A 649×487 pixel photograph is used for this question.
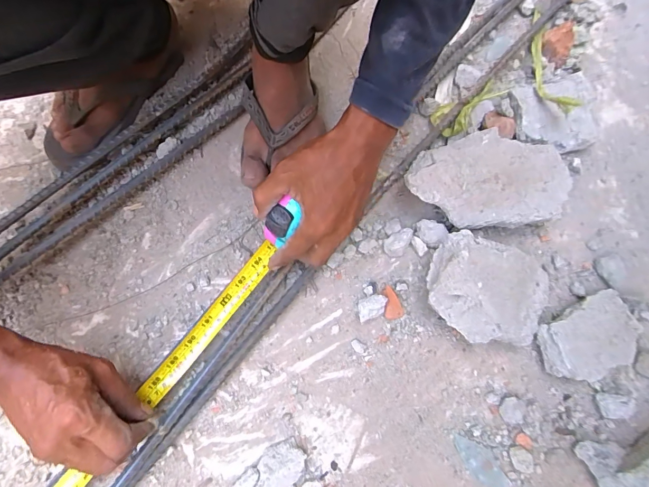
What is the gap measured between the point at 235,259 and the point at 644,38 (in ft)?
2.144

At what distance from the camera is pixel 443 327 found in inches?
15.81

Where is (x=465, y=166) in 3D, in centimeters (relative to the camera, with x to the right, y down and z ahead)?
(14.8, -8.2, 40.5)

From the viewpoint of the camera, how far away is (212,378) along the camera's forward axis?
352 mm

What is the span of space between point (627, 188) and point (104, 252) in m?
0.624

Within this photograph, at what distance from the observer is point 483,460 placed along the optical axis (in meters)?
0.358

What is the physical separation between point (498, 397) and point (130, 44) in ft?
1.704

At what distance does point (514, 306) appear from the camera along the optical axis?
373mm

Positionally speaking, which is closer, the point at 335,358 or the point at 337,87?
the point at 335,358

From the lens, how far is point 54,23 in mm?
281

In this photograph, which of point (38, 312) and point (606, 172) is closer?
point (38, 312)

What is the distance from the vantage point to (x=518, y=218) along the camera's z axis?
410 millimetres

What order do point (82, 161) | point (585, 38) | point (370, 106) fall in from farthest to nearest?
point (585, 38) → point (82, 161) → point (370, 106)

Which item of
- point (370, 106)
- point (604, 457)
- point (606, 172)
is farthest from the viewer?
point (606, 172)

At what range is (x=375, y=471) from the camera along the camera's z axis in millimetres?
351

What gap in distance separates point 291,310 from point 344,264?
0.078 m

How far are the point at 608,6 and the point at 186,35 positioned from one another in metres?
0.640

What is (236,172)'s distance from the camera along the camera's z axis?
0.457 m

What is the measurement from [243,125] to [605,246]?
1.480ft

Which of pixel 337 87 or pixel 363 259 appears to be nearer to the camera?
pixel 363 259

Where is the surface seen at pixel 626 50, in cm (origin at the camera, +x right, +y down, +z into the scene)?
(42.6, -27.4, 56.1)

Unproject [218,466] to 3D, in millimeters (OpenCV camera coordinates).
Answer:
(-102, 213, 344)

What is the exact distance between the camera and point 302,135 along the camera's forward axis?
0.441 m
